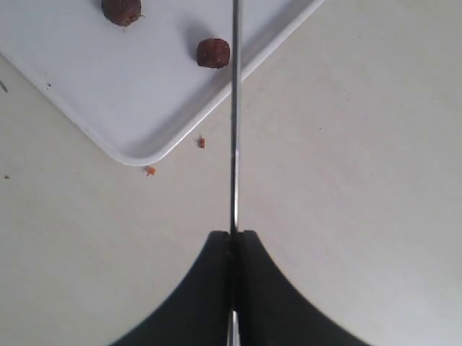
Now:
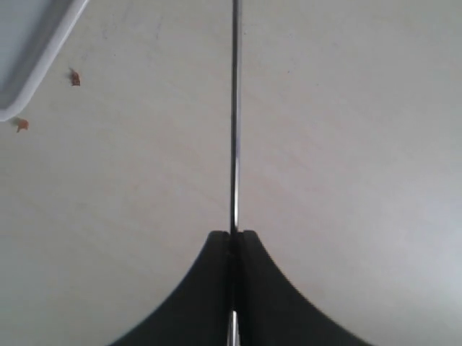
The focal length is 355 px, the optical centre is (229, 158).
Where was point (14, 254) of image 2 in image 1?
[106, 285]
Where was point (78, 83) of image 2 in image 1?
[203, 146]
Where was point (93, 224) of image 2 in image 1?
[182, 264]
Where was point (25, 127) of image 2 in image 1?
[152, 173]
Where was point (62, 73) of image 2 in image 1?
[193, 139]
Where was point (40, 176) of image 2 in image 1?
[151, 215]
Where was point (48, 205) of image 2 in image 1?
[151, 242]
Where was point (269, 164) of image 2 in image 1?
[331, 229]
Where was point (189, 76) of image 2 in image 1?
[283, 153]
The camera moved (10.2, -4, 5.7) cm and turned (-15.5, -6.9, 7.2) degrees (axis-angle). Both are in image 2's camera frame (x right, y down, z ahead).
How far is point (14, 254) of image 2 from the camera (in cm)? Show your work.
In image 1: (106, 285)
Lens distortion: small
Corrected for the turn = (106, 285) rotated by (15.5, 6.9, -7.2) degrees = (168, 192)
Shift in x = 168 − 14 = 154 px
Pixels from centre = 168 − 229 = -61 px
Depth = (focal length × move right − pixels from centre × move ahead) / shift = (355 × 10.2 − (-61) × 5.7) / 154 = (3621 − (-347.7)) / 154 = 3968.7 / 154 = 25.8 cm
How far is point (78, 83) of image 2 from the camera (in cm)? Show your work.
In image 1: (203, 146)
Lens distortion: small
Corrected for the turn = (203, 146) rotated by (15.5, 6.9, -7.2) degrees = (238, 48)
Shift in x = 238 − 78 = 160 px
Pixels from centre = 238 − 229 = 9 px
Depth = (focal length × move right − pixels from centre × move ahead) / shift = (355 × 10.2 − 9 × 5.7) / 160 = (3621 − 51.3) / 160 = 3569.7 / 160 = 22.3 cm
